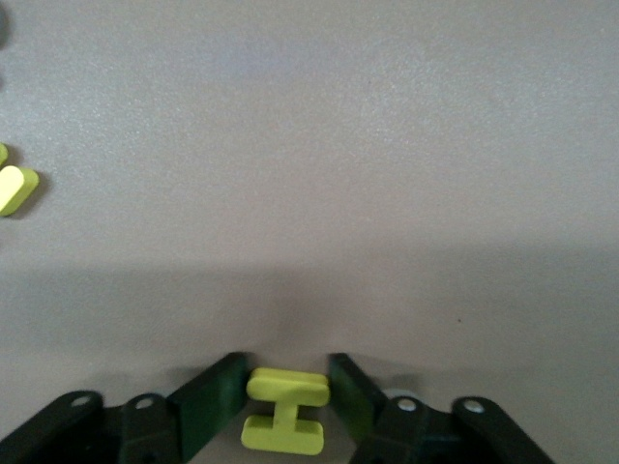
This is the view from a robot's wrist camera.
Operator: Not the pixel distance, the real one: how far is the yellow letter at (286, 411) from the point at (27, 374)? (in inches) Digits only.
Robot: 4.0
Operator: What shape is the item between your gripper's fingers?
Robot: It is shaped like a capital letter I.
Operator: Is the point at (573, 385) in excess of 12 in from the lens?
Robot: No.
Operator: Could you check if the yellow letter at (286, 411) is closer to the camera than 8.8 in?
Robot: Yes.
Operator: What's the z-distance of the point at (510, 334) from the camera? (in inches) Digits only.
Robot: 5.7
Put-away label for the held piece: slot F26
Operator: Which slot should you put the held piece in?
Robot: Slot F26
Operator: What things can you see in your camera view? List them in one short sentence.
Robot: I can see a yellow I-shaped piece, part of another yellow piece at the left edge, two dark gripper fingers and a plain greyish surface.
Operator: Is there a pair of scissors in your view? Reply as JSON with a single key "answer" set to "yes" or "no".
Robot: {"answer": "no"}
